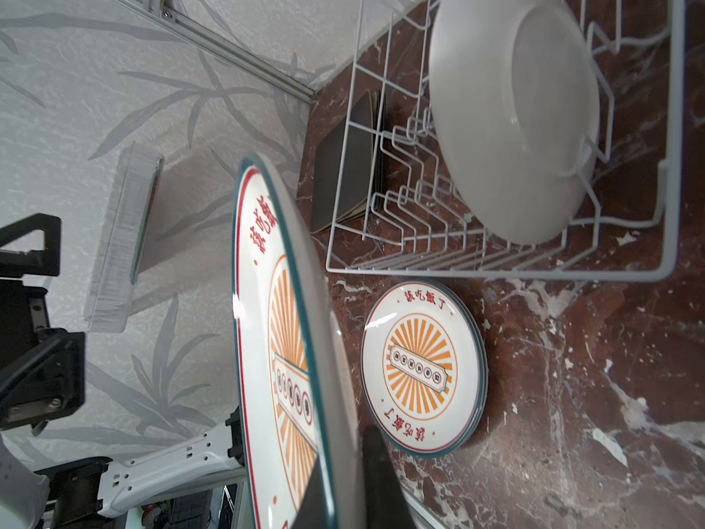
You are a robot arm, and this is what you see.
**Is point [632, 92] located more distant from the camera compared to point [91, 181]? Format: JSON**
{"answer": false}

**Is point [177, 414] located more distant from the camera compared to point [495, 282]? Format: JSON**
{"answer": true}

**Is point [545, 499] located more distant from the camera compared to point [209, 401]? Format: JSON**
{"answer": false}

